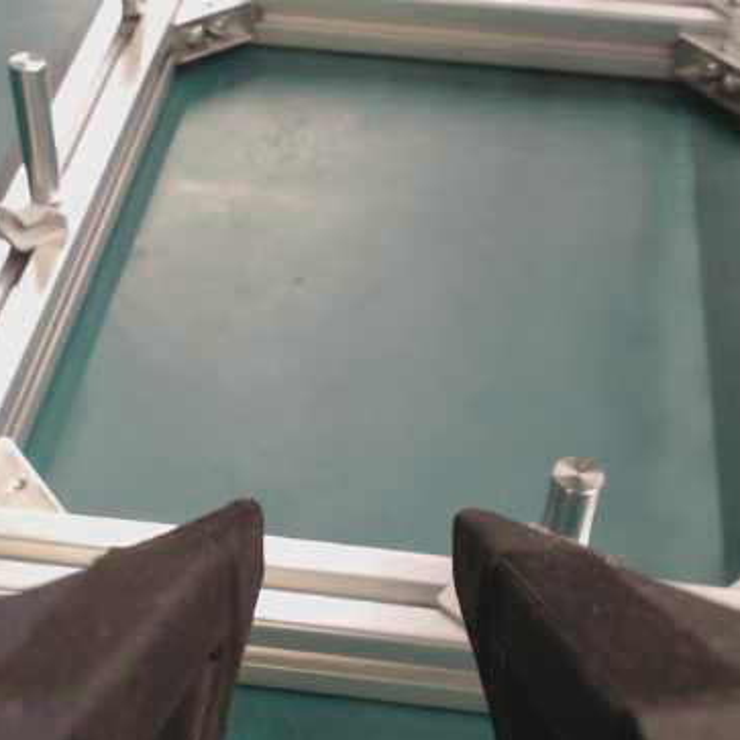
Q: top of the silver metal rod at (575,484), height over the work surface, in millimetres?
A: around 71 mm
